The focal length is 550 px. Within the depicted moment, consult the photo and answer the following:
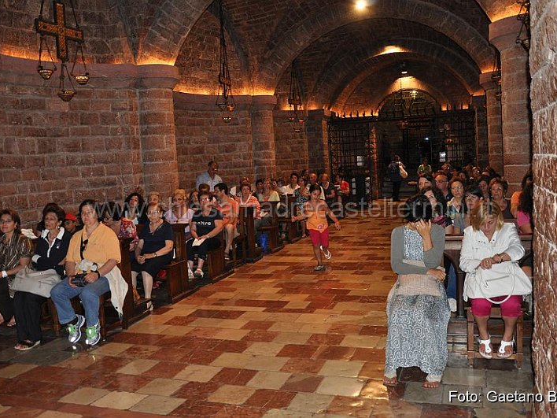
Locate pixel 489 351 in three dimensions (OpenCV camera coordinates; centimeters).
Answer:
(179, 121, 461)

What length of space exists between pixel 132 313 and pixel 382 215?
11670mm

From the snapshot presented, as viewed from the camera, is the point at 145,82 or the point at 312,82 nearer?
the point at 145,82

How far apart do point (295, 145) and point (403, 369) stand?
16.4 metres

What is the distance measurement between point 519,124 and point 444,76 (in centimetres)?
2081

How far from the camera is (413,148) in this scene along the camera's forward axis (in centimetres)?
3336

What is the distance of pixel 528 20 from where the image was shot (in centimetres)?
621

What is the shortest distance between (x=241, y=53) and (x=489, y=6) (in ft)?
27.0

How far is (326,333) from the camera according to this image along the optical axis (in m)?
5.65

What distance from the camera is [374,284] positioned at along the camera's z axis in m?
7.69

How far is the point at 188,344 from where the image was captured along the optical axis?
5.58m

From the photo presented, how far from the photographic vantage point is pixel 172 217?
8961mm

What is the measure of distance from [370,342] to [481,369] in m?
1.15

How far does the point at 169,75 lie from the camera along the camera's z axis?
11.2 metres

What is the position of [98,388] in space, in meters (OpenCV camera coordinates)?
(-1.50, 1.50, 4.61)

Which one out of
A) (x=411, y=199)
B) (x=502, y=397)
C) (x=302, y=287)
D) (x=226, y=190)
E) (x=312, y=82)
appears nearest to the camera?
(x=502, y=397)

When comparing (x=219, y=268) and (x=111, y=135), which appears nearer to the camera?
(x=219, y=268)

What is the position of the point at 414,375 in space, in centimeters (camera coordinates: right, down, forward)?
(110, 134, 441)

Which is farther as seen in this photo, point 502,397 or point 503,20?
point 503,20

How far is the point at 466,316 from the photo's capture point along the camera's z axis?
4.86 meters

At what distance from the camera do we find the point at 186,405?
13.7 feet

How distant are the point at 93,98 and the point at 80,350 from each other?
631cm

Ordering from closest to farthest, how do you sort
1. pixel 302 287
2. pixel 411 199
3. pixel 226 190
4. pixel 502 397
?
pixel 502 397, pixel 411 199, pixel 302 287, pixel 226 190
